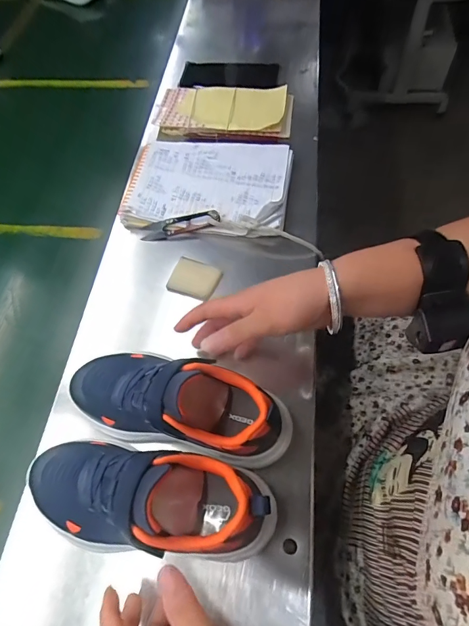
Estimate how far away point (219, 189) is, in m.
0.52
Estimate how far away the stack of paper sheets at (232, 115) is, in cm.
61.3
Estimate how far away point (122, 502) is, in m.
0.28
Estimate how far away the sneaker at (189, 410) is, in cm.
35.5
